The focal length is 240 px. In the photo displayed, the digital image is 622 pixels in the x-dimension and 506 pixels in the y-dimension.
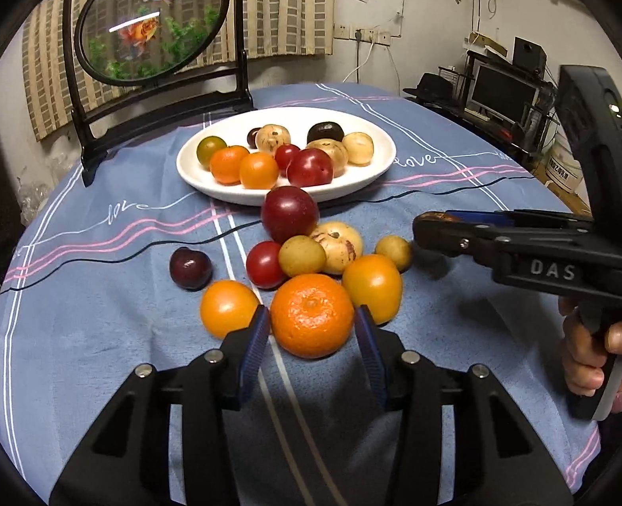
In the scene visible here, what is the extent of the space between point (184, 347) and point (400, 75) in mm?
1537

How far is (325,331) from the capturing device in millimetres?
115

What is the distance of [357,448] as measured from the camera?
0.095 meters

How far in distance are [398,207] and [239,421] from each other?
0.706ft

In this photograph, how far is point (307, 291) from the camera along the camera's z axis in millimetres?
123

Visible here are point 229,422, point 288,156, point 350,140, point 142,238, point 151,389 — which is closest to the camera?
point 151,389

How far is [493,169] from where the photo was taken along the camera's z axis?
28.7 centimetres

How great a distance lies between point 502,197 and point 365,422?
31.2cm

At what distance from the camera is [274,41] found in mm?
716

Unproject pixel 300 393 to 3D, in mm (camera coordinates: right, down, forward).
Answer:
(-6, 77, 118)

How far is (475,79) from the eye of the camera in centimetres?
96.7

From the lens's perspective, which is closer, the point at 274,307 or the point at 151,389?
the point at 151,389

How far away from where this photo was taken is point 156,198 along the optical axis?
233 millimetres

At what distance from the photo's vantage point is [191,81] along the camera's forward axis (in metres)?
0.332

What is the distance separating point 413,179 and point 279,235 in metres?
0.188

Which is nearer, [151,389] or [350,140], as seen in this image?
[151,389]

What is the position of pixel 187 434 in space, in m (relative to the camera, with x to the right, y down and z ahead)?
(-0.031, 0.045, 0.042)
